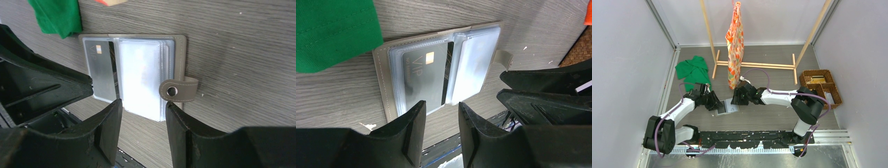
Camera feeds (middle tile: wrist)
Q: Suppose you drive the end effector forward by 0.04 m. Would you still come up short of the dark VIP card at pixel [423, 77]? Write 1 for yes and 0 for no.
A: 0
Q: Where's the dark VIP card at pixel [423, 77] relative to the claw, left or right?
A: left
